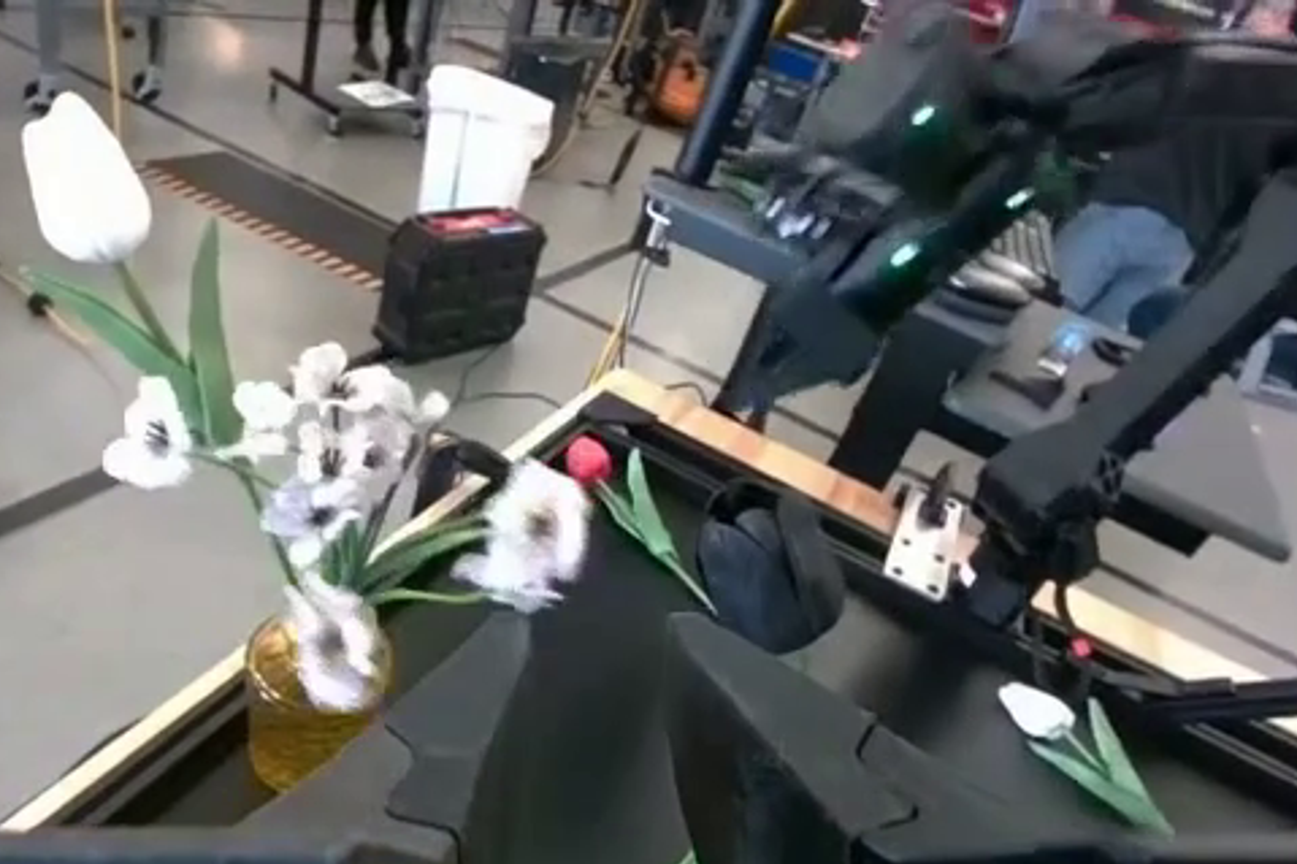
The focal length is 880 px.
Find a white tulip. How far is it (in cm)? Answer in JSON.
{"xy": [90, 193], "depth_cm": 27.0}
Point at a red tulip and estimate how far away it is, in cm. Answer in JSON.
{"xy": [583, 448], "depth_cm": 75.4}
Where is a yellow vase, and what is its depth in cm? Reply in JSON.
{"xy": [301, 732], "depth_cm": 42.3}
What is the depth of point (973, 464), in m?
0.967
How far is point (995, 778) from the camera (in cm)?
58.3
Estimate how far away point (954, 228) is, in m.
0.455
